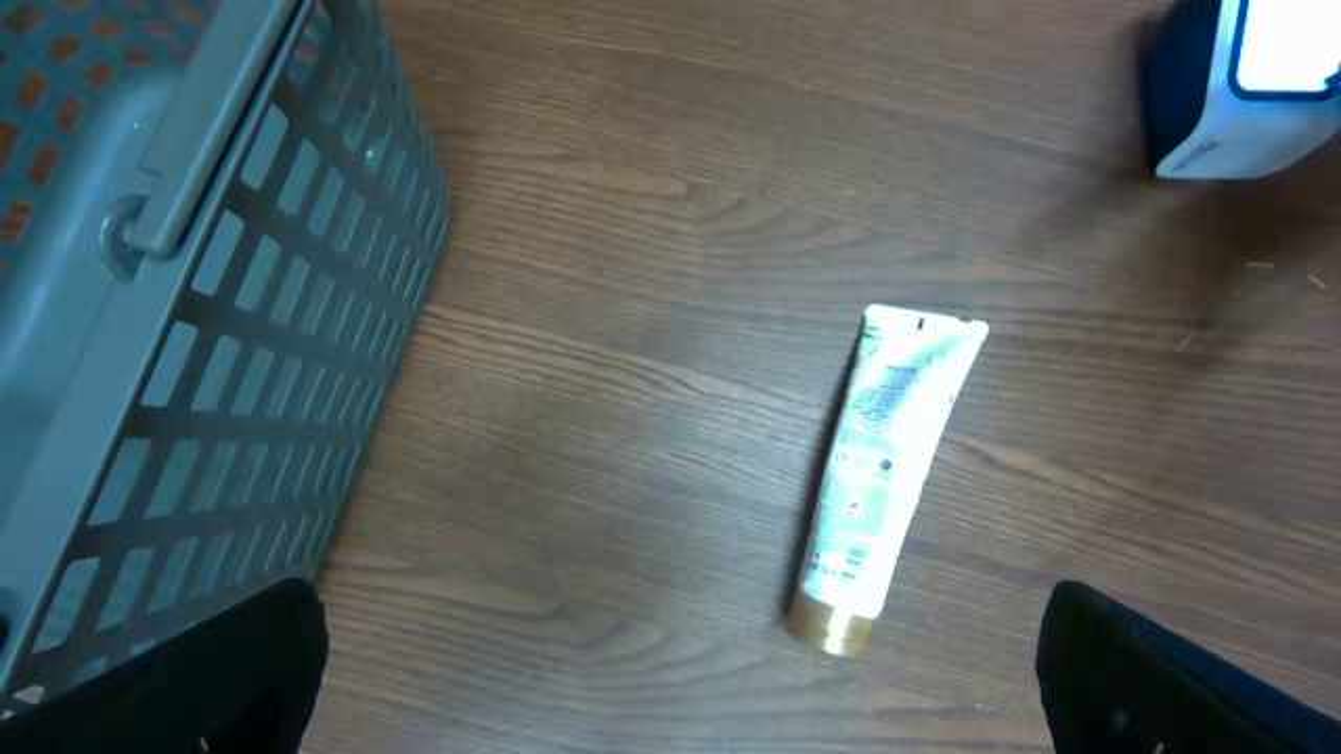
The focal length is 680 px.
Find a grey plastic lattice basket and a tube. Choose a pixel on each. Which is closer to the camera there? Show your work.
Grey plastic lattice basket: pixel (225, 185), depth ≈ 19.0 cm
Tube: pixel (918, 346), depth ≈ 42.4 cm
Depths: 19.0 < 42.4
Closer to the camera: grey plastic lattice basket
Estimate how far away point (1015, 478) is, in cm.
43.8
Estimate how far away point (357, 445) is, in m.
0.403
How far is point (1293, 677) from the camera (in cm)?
42.5
